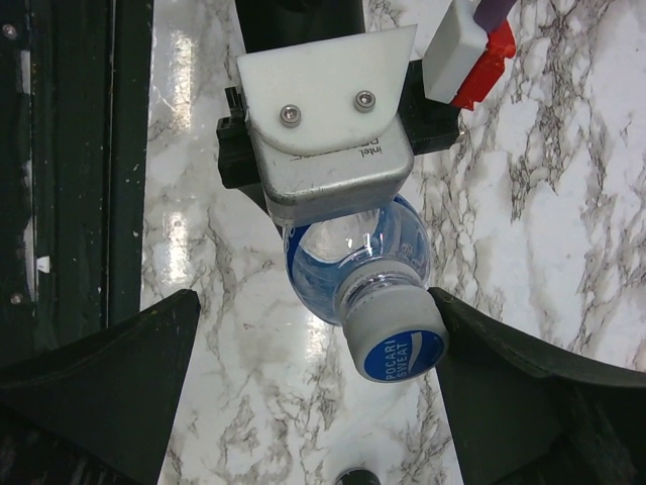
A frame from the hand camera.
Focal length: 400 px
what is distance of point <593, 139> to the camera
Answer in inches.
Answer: about 16.3 in
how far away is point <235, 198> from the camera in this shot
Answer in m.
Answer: about 0.387 m
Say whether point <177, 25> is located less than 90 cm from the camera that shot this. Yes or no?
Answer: yes
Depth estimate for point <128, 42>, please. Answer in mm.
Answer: about 353 mm
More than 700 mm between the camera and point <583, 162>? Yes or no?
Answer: no
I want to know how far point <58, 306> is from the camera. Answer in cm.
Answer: about 39.0 cm
